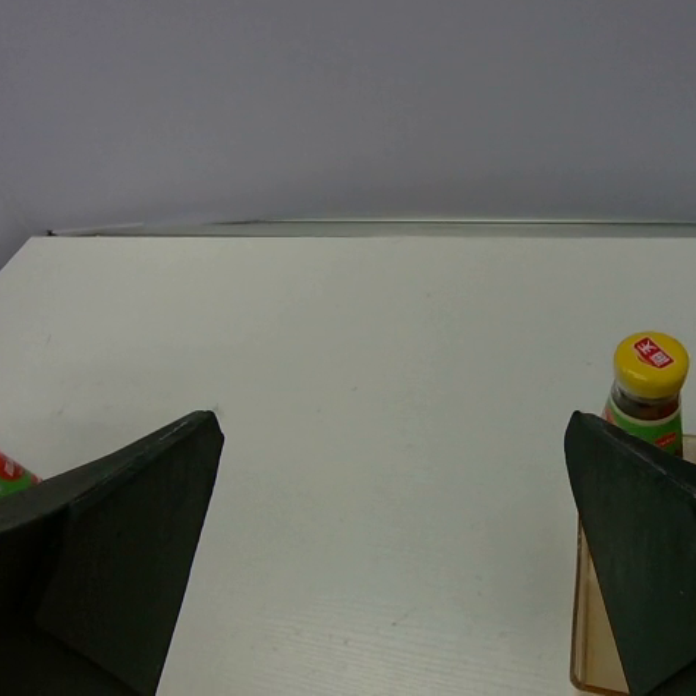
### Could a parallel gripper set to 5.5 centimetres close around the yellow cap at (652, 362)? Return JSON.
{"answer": true}

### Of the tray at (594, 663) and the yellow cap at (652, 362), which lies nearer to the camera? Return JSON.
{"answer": "yellow cap"}

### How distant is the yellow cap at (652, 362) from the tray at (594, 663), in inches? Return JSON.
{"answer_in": 6.9}

